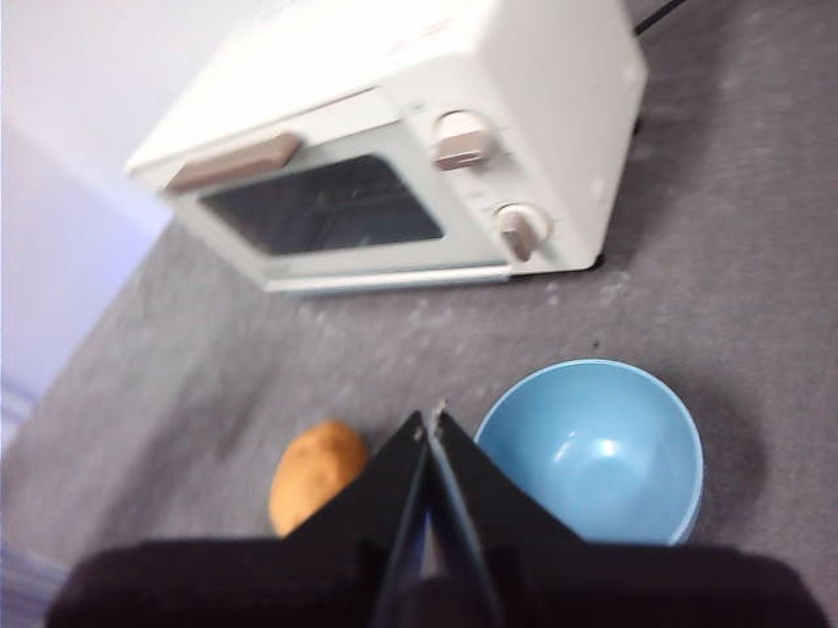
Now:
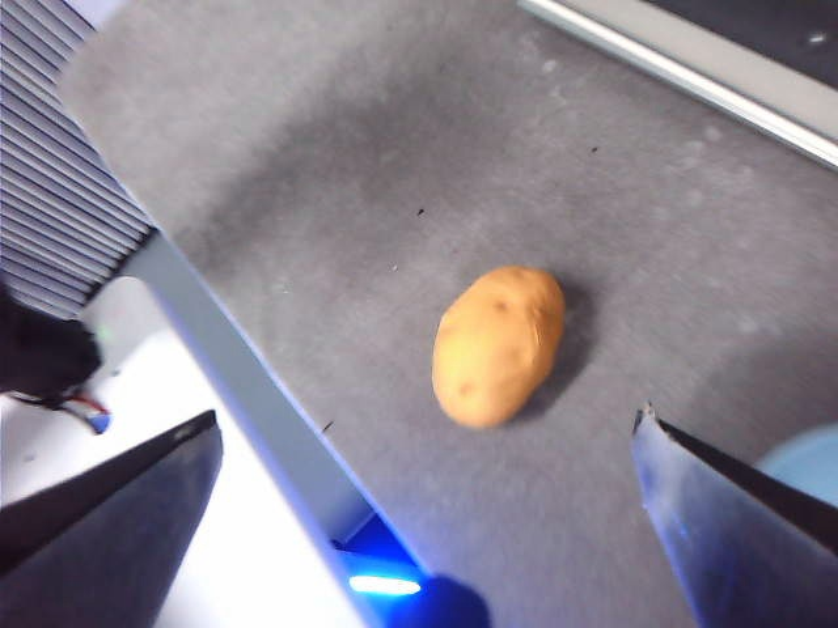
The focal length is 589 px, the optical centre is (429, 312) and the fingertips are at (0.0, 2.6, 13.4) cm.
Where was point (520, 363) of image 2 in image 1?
[327, 481]
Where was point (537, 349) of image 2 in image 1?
[337, 467]
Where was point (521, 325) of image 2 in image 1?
[319, 454]
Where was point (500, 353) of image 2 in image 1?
[309, 480]
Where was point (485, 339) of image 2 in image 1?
[296, 477]
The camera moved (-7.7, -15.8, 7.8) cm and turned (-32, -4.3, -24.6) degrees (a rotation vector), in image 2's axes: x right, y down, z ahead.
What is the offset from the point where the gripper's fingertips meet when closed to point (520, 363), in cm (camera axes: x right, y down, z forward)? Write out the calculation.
Match in image 1: (327, 481)
Lens distortion: small
Without the rotation = (327, 481) rotated by (32, 4.3, 24.6) degrees = (381, 104)
Parallax in y = 104 - 363 = -259 px
Pixels from centre = 104 - 312 = -208 px
Depth = (focal length × move down - pixels from centre × move ahead) / parallax = (589 × (-15.8) - (-208) × 7.8) / (-259) = (-9306.2 - (-1622.4)) / (-259) = -7683.8 / (-259) = 29.7 cm
Right of the camera = (x - centre x) × depth / focal length = (520 - 429) × 29.7 / 589 = 4.6 cm
Down from the camera = (y - centre y) × depth / focal length = (363 - 312) × 29.7 / 589 = 2.6 cm
From the fingertips = (right, down, depth) - fingertips = (4.6, 2.6, 29.7) - (0.0, 2.6, 13.4) = (4.6, 0.0, 16.3) cm
Would closing now pinch that exact spot? no
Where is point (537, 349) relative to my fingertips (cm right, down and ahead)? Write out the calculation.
Match in image 1: (337, 467)
Lens distortion: small
Without the rotation = (337, 467) rotated by (32, 4.3, 24.6) degrees = (395, 95)
Parallax in y = 95 - 349 = -254 px
Pixels from centre = 95 - 312 = -217 px
Depth = (focal length × move down - pixels from centre × move ahead) / parallax = (589 × (-15.8) - (-217) × 7.8) / (-254) = (-9306.2 - (-1692.6)) / (-254) = -7613.6 / (-254) = 30.0 cm
Right of the camera = (x - centre x) × depth / focal length = (537 - 429) × 30.0 / 589 = 5.5 cm
Down from the camera = (y - centre y) × depth / focal length = (349 - 312) × 30.0 / 589 = 1.9 cm
From the fingertips = (right, down, depth) - fingertips = (5.5, 1.9, 30.0) - (0.0, 2.6, 13.4) = (5.5, -0.7, 16.6) cm
Would closing now pinch that exact spot? no
